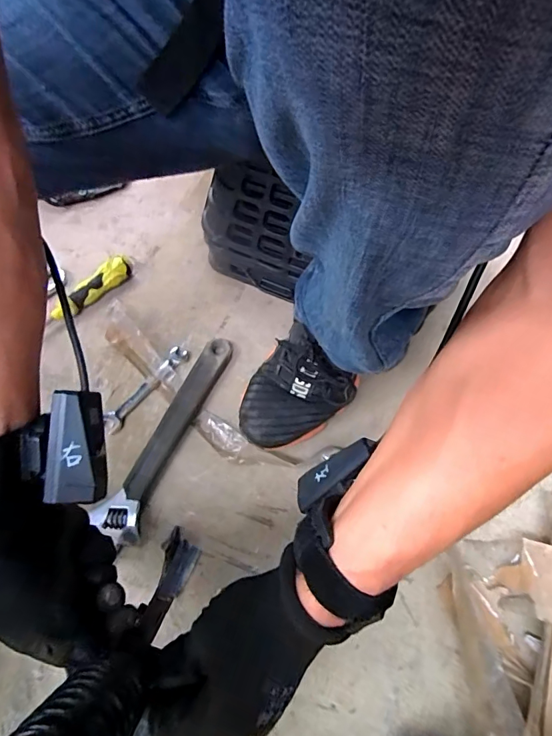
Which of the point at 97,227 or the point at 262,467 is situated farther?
the point at 97,227

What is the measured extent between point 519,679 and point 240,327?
0.457 metres

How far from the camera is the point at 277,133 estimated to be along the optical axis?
182 mm

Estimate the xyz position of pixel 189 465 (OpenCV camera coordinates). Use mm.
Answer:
(-96, 107, 480)

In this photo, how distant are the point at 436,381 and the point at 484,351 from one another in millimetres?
29

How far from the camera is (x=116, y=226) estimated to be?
25.26 inches

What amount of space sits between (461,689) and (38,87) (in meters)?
0.603

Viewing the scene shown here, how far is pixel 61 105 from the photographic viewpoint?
0.328m

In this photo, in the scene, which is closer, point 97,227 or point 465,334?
point 465,334

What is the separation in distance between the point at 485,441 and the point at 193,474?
34.4 centimetres

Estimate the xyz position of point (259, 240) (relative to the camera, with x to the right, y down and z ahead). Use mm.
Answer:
(-21, -154, 525)

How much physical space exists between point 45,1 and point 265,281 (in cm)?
33.8

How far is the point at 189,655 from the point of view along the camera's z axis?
27.0 cm

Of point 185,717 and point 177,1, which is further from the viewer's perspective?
point 177,1

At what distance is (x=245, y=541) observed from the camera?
0.442m

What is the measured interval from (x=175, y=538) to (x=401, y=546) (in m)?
0.274

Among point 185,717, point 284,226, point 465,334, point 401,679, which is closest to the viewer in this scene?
point 465,334

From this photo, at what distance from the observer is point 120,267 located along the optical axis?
0.577 metres

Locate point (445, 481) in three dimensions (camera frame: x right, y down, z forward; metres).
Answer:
(0.081, 0.054, 0.209)

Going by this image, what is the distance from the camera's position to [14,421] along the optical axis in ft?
0.847

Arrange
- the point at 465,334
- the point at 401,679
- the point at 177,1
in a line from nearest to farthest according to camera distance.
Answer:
1. the point at 465,334
2. the point at 177,1
3. the point at 401,679

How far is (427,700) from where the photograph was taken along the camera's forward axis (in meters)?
0.386

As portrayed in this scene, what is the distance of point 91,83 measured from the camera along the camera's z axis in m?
0.331
